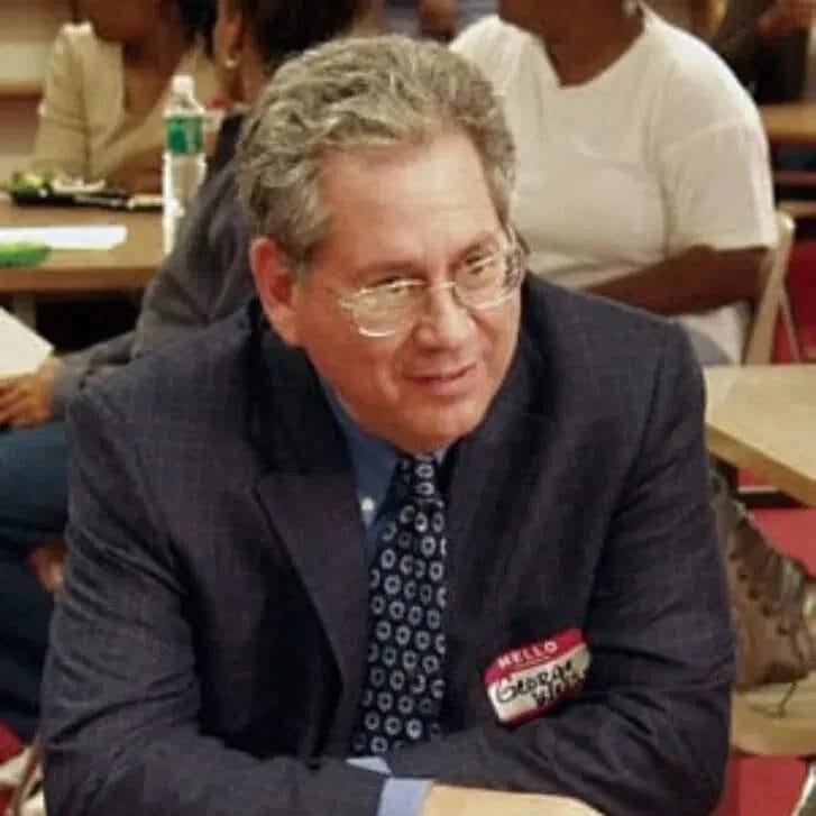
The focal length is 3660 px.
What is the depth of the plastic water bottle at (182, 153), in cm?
659.0
